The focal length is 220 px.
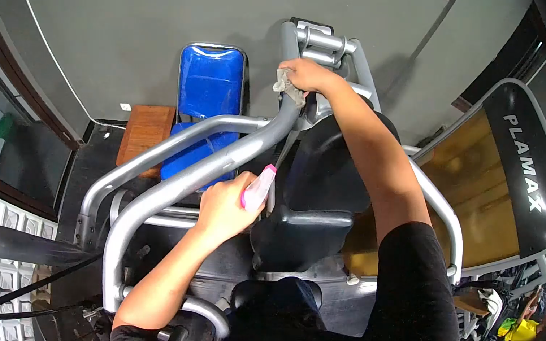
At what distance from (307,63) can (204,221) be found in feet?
1.12

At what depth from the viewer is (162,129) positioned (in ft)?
3.98

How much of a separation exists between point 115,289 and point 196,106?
0.98 metres

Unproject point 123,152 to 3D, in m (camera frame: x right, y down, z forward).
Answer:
(-0.893, -0.107, 1.106)

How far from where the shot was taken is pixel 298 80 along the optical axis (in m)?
0.40

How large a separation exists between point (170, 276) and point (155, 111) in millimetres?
1239

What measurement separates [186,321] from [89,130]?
1.69 metres

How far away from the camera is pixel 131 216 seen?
360 mm

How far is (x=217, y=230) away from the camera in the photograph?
1.048ft

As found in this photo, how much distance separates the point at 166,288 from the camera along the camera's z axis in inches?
10.82

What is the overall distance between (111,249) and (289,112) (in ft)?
1.58

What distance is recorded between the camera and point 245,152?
1.464 feet

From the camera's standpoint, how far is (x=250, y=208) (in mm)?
329

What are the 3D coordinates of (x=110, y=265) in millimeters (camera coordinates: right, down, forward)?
(-314, 195, 322)

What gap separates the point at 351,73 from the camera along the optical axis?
659 mm

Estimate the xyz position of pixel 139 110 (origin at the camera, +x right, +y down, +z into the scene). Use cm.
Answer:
(-84.6, -38.7, 119.7)

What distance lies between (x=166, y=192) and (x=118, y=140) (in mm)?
1520

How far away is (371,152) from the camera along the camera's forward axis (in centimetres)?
29.9
